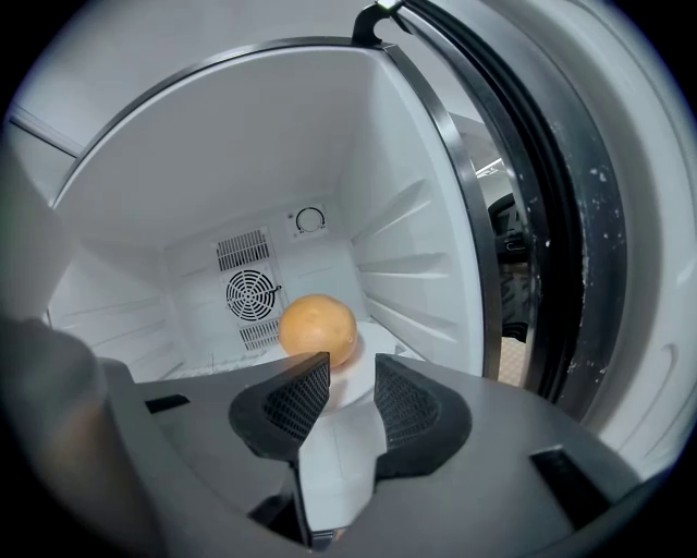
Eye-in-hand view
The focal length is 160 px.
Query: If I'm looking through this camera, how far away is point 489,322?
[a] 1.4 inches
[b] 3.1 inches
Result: [b] 3.1 inches
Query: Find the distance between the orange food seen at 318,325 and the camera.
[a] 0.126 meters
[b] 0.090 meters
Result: [a] 0.126 meters
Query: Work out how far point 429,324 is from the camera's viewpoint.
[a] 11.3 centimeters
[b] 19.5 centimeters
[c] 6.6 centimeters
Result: [a] 11.3 centimeters
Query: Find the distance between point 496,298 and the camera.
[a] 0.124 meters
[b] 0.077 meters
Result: [b] 0.077 meters
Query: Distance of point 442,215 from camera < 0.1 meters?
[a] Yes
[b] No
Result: [a] Yes
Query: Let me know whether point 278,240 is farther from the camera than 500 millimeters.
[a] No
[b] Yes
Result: [a] No
